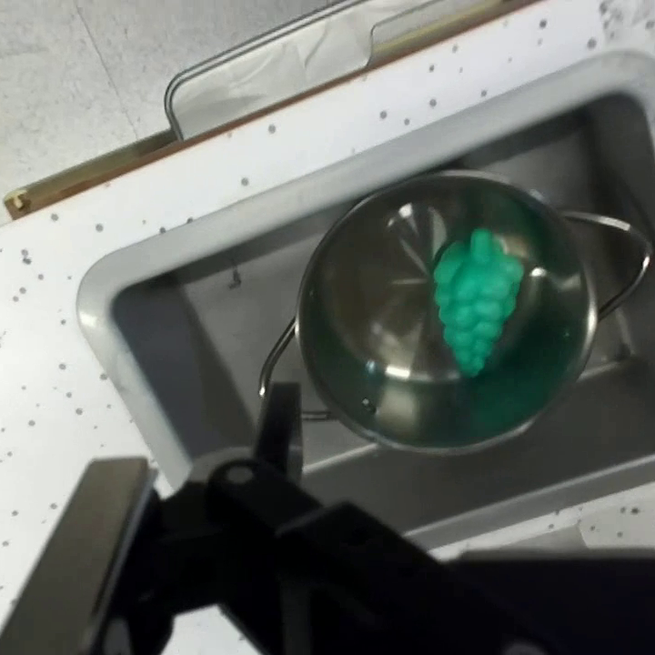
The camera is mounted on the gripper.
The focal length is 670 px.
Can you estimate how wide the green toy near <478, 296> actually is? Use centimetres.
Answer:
The green toy near <478, 296>: about 3.6 cm.
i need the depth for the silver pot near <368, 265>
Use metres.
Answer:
Somewhere near 0.300 m.
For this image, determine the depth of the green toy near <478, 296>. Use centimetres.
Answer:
It's about 28.7 cm away.
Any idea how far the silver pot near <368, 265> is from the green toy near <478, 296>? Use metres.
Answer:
I get 0.051 m.
